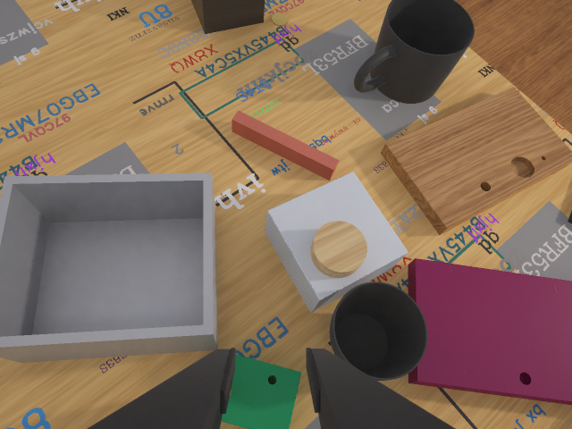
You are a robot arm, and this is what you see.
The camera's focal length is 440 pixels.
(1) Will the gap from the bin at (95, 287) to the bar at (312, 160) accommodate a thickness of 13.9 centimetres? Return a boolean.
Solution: false
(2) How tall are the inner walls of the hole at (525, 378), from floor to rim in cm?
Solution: 0.9 centimetres
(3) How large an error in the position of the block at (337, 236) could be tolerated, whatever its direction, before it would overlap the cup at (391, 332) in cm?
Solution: 0.6 centimetres
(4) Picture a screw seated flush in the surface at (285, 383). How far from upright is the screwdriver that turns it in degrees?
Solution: 0°
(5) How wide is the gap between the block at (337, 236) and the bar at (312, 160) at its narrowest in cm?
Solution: 1.7 centimetres
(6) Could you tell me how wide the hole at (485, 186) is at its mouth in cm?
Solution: 1.0 centimetres
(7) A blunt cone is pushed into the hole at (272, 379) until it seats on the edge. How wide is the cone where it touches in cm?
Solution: 0.6 centimetres
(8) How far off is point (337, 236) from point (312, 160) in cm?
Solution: 9.6 centimetres
